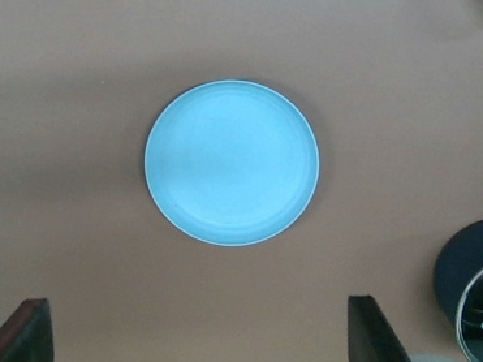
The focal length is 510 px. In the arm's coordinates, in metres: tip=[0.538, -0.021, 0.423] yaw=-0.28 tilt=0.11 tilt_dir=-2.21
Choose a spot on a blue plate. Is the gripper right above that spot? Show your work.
Blue plate: at (229, 151)
Going straight down, the gripper lands at: (236, 89)
Offset right in the picture: about -0.009 m
Offset up in the picture: about -0.076 m
Picture right, in the arm's axes = (cos(yaw), sin(yaw)) = (cos(-0.28), sin(-0.28)) = (0.961, -0.276)
Picture up, in the arm's axes = (-sin(yaw), cos(yaw)) = (0.276, 0.961)
Move = offset right * picture right + offset up * picture up = -0.009 * (0.961, -0.276) + (-0.076) * (0.276, 0.961) = (-0.030, -0.071) m
Target = tip + move = (0.538, -0.021) + (-0.030, -0.071) = (0.508, -0.092) m
Distance to move = sqrt((-0.030)^2 + (-0.071)^2) = 0.077 m
Lined up (within 0.02 m)? 0.077 >= 0.02, so no
